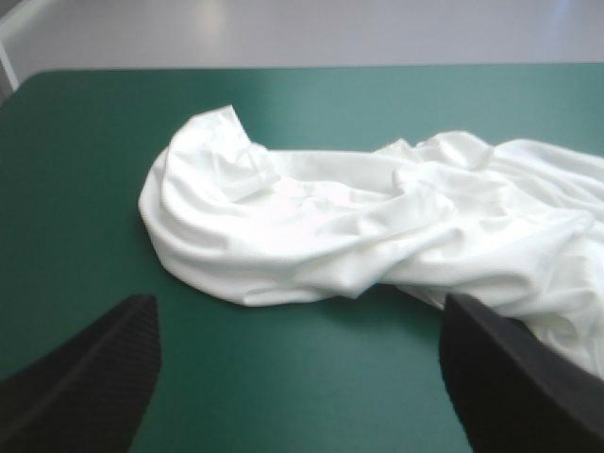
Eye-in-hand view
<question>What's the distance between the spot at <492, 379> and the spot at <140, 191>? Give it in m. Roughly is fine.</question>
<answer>Roughly 0.36 metres.</answer>
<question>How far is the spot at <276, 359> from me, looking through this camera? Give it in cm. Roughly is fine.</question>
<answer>Roughly 29 centimetres.</answer>
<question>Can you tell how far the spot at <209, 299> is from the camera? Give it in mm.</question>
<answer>Roughly 320 millimetres.</answer>
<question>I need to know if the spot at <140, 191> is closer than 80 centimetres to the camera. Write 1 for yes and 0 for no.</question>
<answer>1</answer>
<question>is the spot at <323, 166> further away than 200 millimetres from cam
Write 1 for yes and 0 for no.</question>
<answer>1</answer>
